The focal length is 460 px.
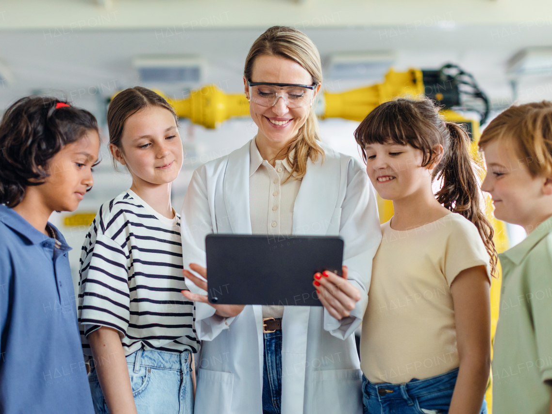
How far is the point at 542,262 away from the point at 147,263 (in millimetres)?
850

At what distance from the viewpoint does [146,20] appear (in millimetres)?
2908

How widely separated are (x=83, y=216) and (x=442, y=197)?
3.41 meters

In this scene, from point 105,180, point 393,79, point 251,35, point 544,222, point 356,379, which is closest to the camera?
point 544,222

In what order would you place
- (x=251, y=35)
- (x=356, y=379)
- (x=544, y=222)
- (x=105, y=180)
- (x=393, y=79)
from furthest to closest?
1. (x=105, y=180)
2. (x=251, y=35)
3. (x=393, y=79)
4. (x=356, y=379)
5. (x=544, y=222)

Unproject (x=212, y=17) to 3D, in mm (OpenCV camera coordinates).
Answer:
(-407, -1219, 2937)

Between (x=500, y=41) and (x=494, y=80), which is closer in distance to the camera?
(x=500, y=41)

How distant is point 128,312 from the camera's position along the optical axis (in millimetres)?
1075

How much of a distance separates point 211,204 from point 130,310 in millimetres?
330

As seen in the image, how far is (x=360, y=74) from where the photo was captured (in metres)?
3.78

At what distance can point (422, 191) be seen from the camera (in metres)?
1.17

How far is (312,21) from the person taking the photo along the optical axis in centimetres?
297

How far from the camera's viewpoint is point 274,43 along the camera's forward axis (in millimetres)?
1168

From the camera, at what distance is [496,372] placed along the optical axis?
36.9 inches

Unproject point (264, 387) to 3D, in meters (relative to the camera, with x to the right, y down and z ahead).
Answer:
(-0.03, 0.45, 1.14)

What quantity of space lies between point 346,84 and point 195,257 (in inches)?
132

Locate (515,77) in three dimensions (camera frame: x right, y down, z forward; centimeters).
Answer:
(216, -117, 420)

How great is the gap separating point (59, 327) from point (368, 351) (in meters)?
0.70

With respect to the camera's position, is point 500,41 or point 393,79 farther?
point 500,41

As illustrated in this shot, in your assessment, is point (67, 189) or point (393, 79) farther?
point (393, 79)

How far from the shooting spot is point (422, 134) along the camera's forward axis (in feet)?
3.72

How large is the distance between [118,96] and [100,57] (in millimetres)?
2383

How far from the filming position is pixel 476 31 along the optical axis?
321 centimetres
